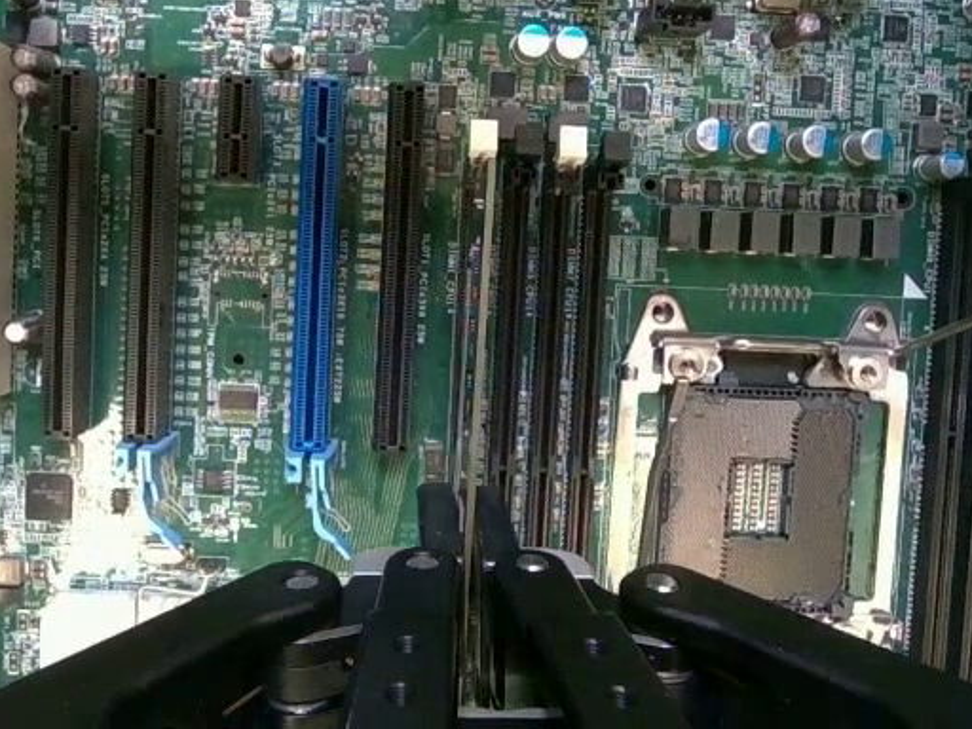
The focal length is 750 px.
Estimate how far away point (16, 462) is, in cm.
19.0
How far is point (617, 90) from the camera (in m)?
0.188
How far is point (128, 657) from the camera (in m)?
0.082
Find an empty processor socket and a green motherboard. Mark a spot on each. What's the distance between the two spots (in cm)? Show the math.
Empty processor socket: at (766, 471), depth ≈ 19.2 cm
Green motherboard: at (253, 445), depth ≈ 19.1 cm
Difference in the image plane ≈ 13.2 cm
Depth difference = 19.2 - 19.1 = 0.1 cm
Distance = √(difference in the image plane² + depth difference²) = √(13.2² + 0.1²) = 13.2 cm
